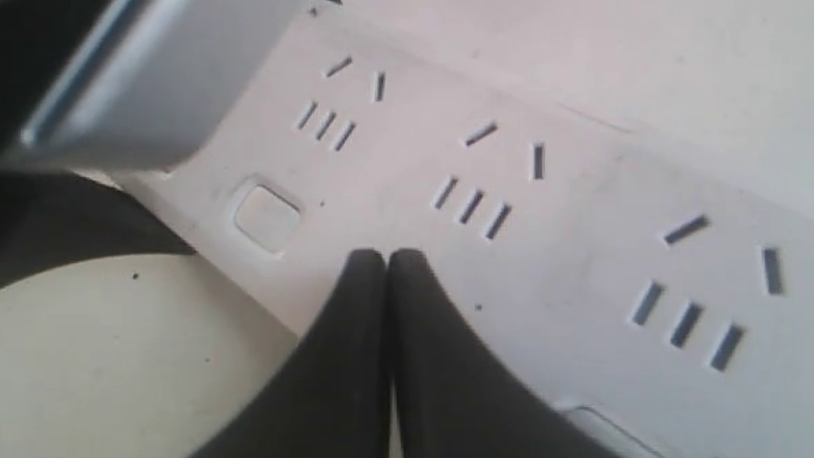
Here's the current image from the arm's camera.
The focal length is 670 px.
Is the target, the power strip, left or right of where the fingers are?
My answer: right.
Teleop check: in the wrist view, should I jog up or down to line up with the power strip, and how far? Measure in inches.
Estimate: 0.6 inches up.
